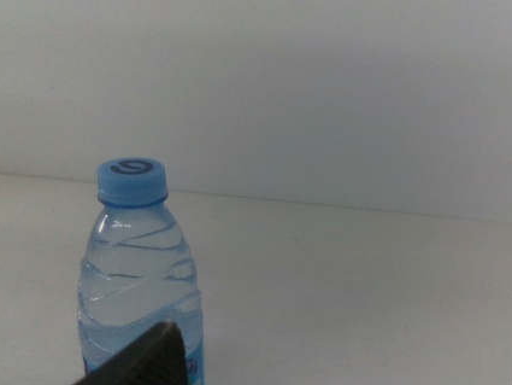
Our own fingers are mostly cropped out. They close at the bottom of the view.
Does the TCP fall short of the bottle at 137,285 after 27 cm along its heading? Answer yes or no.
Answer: No
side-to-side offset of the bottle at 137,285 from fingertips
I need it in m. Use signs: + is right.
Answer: -0.099
